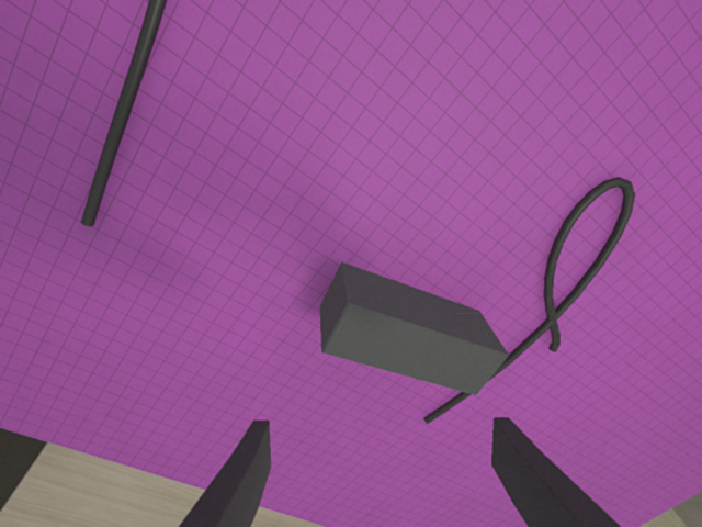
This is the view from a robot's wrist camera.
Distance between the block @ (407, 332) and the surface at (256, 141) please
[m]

0.134 m

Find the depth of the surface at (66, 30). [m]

0.172 m

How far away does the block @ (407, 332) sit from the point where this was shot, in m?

0.212 m

